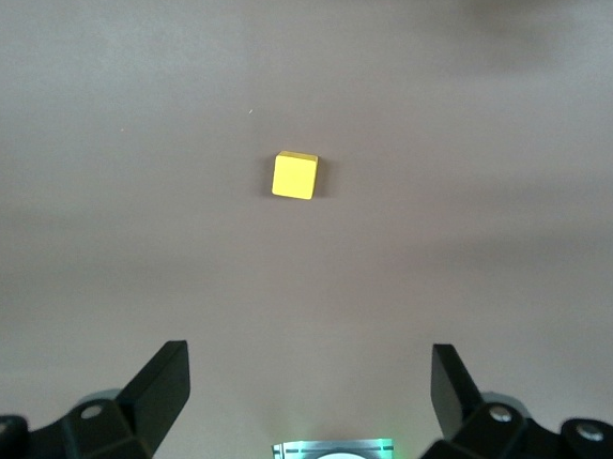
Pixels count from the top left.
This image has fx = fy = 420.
Q: I need the distance from the fingertips to the block at column 294, row 167. Tell me briefly.
A: roughly 359 millimetres
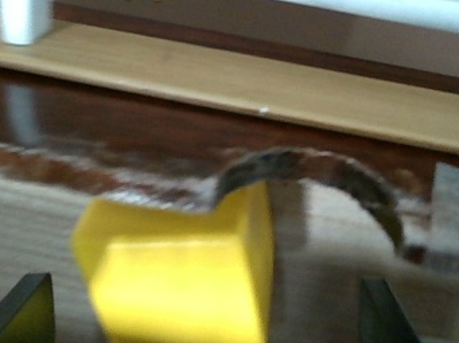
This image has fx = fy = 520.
Q: I need the distance from the fingertips to the block at column 178, row 280. Tell me briefly.
A: roughly 22 millimetres
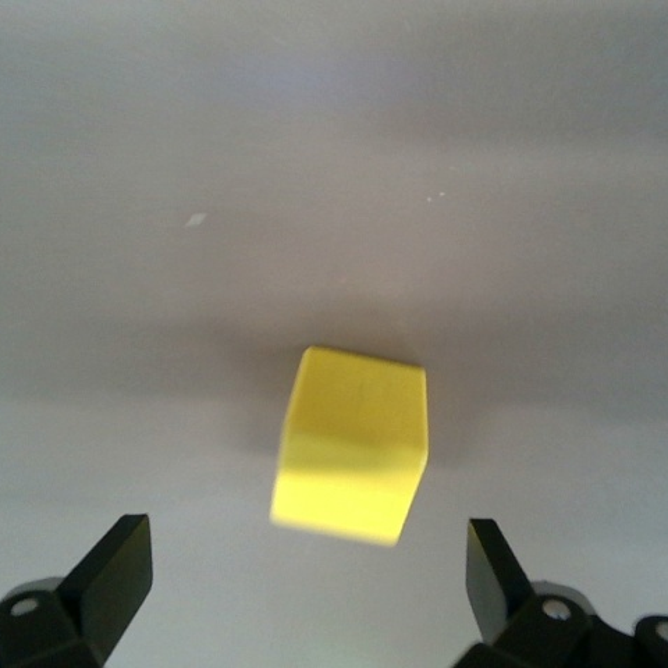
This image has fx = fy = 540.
Q: I need the distance from the fingertips to the block. Tell me briefly.
A: roughly 37 millimetres
